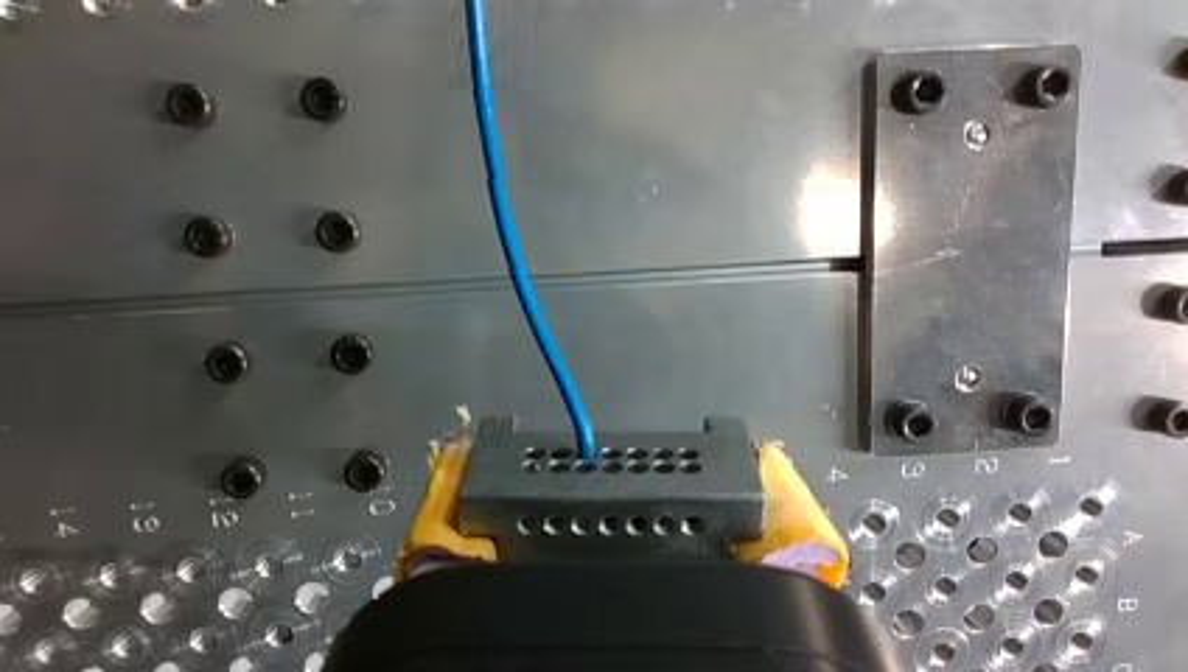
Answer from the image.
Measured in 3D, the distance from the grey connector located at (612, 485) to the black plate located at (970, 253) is 0.140 m.
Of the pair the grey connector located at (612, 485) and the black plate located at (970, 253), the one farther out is the black plate.
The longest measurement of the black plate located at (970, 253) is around 0.099 m.
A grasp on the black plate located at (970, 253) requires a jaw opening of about 0.051 m.
